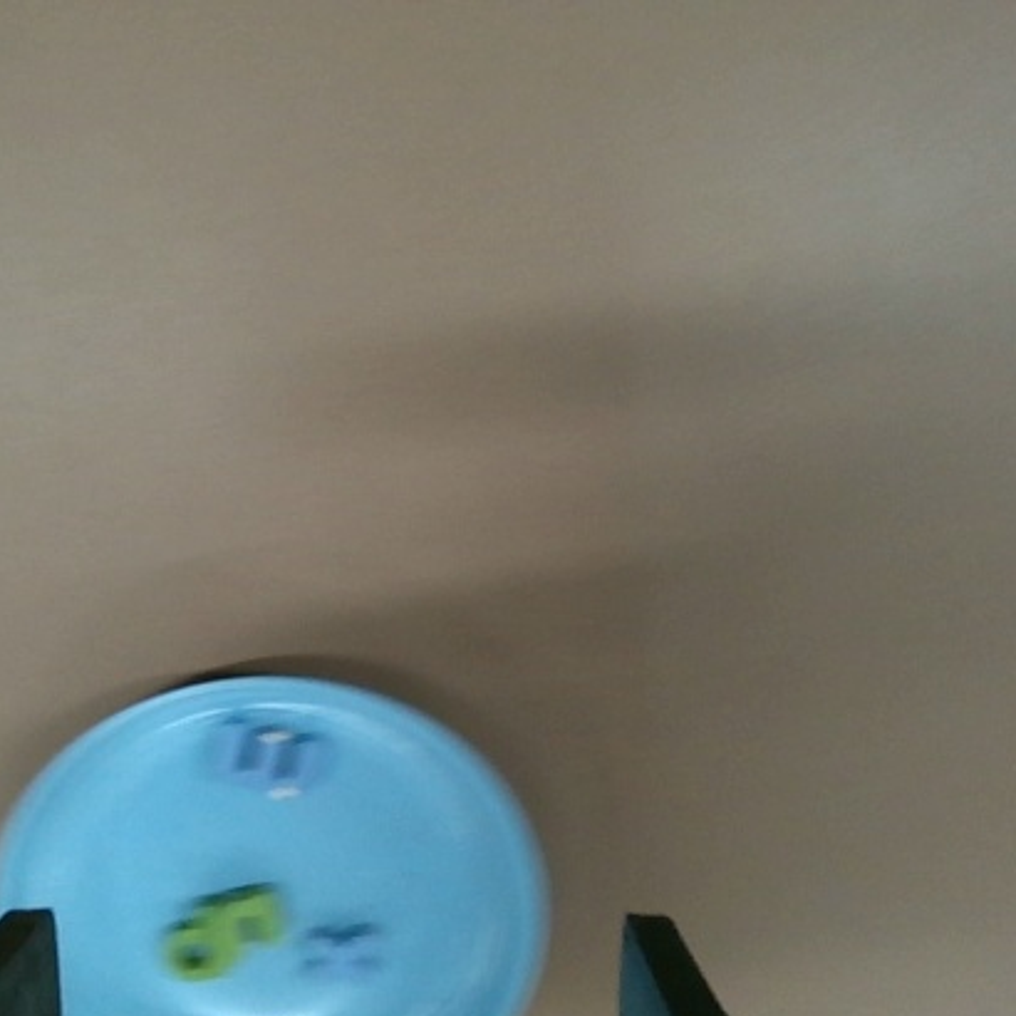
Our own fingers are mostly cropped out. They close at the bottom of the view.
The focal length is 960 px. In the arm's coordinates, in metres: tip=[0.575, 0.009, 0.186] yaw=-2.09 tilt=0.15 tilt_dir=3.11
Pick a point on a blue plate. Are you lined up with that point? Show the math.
Blue plate: pixel (288, 878)
Going straight down, the gripper lands at: (333, 660)
Offset right in the picture ~ -0.020 m
Offset up in the picture ~ -0.086 m
Picture right, in the arm's axes = (cos(yaw), sin(yaw)) = (cos(-2.09), sin(-2.09)) = (-0.496, -0.868)
Picture up, in the arm's axes = (-sin(yaw), cos(yaw)) = (0.868, -0.496)
Move = offset right * picture right + offset up * picture up = -0.020 * (-0.496, -0.868) + (-0.086) * (0.868, -0.496) = (-0.065, 0.060) m
New position = tip + move = (0.575, 0.009) + (-0.065, 0.060) = (0.510, 0.069) m
Distance to move = sqrt((-0.065)**2 + 0.060**2) = 0.088 m
Lined up (within 0.02 m)? 0.088 >= 0.02, so no
